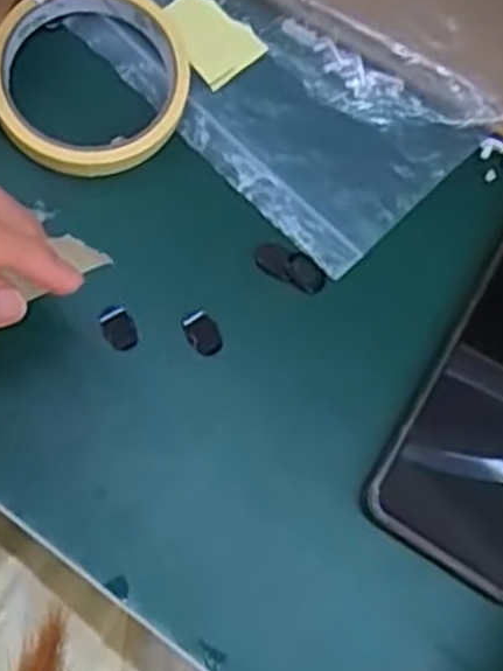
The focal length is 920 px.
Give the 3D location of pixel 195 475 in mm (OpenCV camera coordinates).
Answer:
(-25, 58, 397)

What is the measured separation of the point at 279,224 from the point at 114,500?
143 millimetres

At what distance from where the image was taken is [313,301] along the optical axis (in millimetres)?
418

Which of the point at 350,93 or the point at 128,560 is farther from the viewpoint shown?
the point at 350,93

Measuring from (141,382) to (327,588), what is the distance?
115 mm

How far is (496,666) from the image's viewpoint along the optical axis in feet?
1.330

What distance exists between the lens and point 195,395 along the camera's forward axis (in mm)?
407

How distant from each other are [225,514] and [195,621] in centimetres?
4.4

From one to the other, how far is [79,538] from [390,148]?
0.225 metres

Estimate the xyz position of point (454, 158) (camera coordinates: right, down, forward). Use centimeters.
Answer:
(9.3, -8.4, 43.6)

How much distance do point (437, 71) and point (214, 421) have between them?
196 millimetres

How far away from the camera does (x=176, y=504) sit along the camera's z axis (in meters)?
0.393

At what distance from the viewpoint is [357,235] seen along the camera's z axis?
16.64 inches

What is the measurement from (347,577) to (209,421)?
8.5cm

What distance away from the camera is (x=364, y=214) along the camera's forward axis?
425 millimetres

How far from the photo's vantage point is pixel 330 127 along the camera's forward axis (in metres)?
0.440

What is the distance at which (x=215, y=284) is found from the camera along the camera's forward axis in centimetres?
41.7

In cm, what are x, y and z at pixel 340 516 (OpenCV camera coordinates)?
(3.6, 7.5, 40.4)

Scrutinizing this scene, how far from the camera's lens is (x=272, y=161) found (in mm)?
430
